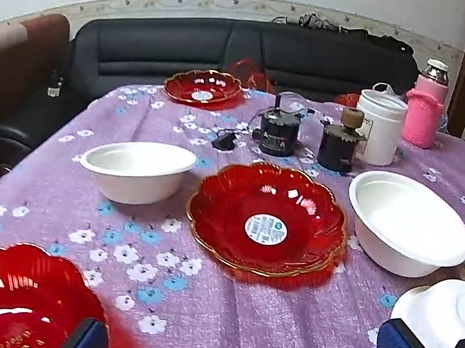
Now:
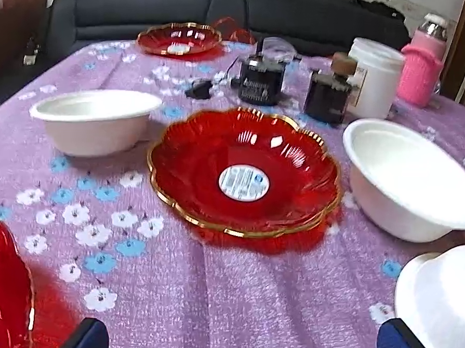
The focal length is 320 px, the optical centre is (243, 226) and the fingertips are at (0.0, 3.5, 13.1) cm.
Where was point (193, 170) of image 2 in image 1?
[224, 218]
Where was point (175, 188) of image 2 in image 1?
[210, 234]
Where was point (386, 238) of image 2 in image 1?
[385, 274]
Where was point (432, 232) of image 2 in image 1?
[422, 269]
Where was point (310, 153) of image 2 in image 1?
[321, 203]
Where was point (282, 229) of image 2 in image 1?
[297, 269]
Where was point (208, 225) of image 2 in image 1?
[238, 266]
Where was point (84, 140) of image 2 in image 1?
[131, 191]
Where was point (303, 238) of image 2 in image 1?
[314, 276]
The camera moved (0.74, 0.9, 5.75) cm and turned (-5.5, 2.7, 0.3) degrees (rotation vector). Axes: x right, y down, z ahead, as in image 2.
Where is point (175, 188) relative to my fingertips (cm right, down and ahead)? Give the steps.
Same point in image 1: (210, 234)
Lens distortion: small
Corrected for the turn = (210, 234) rotated by (5.5, -2.7, -0.3) degrees = (195, 203)
Shift in x = 195 − 175 = 20 px
Pixels from centre = 195 − 243 = -48 px
Depth = (focal length × move right − pixels from centre × move ahead) ÷ shift = (320 × 0.74 − (-48) × 5.75) ÷ 20 = (236.8 − (-276)) ÷ 20 = 512.8 ÷ 20 = 25.6 cm
Right of the camera ≈ -5.6 cm
Down from the camera ≈ -3.1 cm
From the fingertips = (right, down, depth) − fingertips = (-5.6, -3.1, 25.6) − (0.0, 3.5, 13.1) = (-5.6, -6.6, 12.5) cm
Would closing now pinch that exact spot? no
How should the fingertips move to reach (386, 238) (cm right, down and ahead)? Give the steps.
Same point in image 1: (385, 274)
Lens distortion: too large to triangulate
Depth by eye ≈ 26.1 cm
Right of the camera ≈ 12.6 cm
Down from the camera ≈ 1.0 cm
From the fingertips = (right, down, depth) − fingertips = (12.6, 1.0, 26.1) − (0.0, 3.5, 13.1) = (12.6, -2.5, 13.0) cm
Would closing now pinch that exact spot? no
